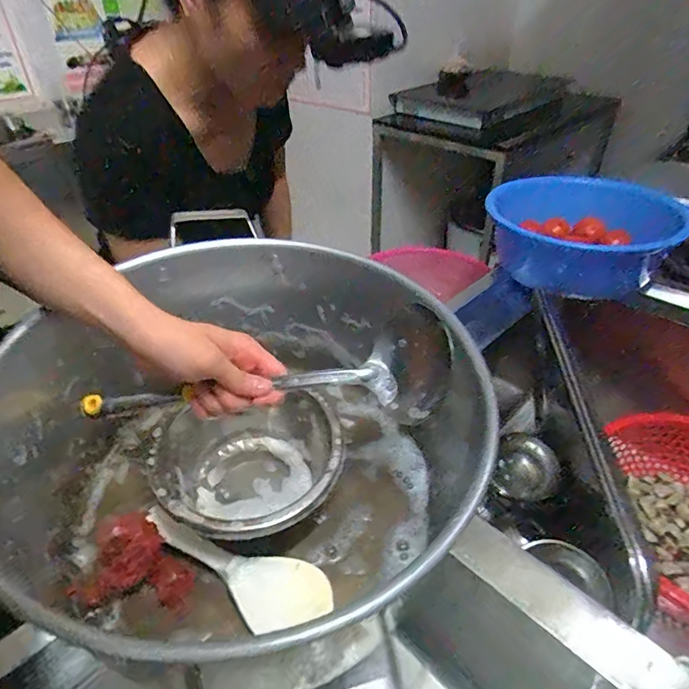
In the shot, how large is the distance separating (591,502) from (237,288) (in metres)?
0.585

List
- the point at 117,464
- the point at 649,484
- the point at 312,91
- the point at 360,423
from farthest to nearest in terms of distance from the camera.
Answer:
the point at 312,91 > the point at 649,484 > the point at 360,423 > the point at 117,464

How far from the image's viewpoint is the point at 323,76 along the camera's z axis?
74.98 inches

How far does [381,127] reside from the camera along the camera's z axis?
75.34 inches

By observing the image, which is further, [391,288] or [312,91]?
[312,91]

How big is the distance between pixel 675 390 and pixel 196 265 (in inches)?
31.65

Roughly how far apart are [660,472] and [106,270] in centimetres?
88.1

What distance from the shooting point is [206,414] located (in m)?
0.407

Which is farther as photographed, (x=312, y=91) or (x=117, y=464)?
(x=312, y=91)

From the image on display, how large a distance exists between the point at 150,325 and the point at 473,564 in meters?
0.354

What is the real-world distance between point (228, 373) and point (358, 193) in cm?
179.6

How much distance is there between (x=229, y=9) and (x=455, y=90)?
143.5 centimetres

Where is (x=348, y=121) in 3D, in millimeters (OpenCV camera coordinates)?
(15, -904, 1903)

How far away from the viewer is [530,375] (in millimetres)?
883

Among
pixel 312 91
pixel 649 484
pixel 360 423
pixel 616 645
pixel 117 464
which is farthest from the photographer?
pixel 312 91

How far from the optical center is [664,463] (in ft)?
2.653

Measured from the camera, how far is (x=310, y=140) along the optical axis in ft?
6.802

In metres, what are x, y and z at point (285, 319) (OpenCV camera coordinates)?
(-0.070, -0.029, 0.559)

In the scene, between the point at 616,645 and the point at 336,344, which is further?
the point at 336,344

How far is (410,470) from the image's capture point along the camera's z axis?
1.648 ft

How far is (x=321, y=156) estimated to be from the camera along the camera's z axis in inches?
81.34

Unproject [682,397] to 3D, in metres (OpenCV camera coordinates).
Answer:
(0.581, 0.091, 0.805)

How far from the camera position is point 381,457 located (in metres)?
0.518
